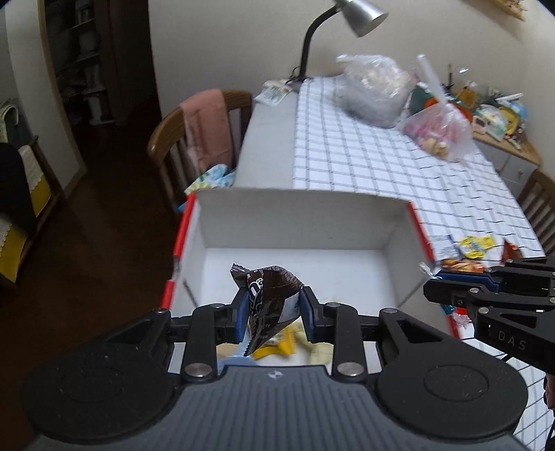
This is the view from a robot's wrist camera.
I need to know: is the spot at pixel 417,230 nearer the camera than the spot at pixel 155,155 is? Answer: yes
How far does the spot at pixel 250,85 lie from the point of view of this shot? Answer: about 0.940 m
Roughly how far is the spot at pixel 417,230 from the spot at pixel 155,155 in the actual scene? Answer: about 0.544 m
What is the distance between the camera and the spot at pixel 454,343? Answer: about 0.061 m
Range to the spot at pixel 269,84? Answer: about 0.810 m
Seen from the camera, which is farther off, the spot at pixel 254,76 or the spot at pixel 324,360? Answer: the spot at pixel 254,76
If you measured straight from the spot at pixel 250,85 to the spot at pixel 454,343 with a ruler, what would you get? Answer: about 1.090 m
